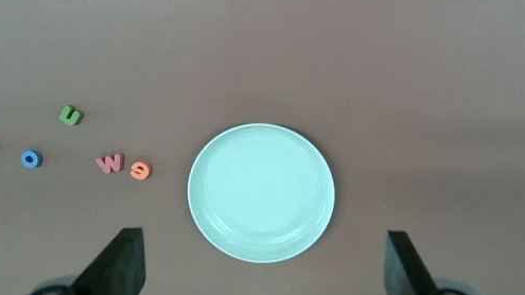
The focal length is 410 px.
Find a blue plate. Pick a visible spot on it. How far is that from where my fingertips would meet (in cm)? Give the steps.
Where the fingertips would meet: pixel (268, 240), depth ≈ 16.4 cm
Blue plate: pixel (261, 192), depth ≈ 56.9 cm
Forward = object depth - fingertip depth = 56.9 - 16.4 = 40.5 cm
Right of the fingertips ≈ -3.6 cm
Down from the fingertips ≈ 8.1 cm
Straight-line distance = sqrt(forward^2 + right^2 + down^2) = sqrt(40.5^2 + (-3.6)^2 + 8.1^2) = 41.5 cm
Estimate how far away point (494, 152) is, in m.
0.55
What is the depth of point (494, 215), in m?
0.56
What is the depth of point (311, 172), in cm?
55.9
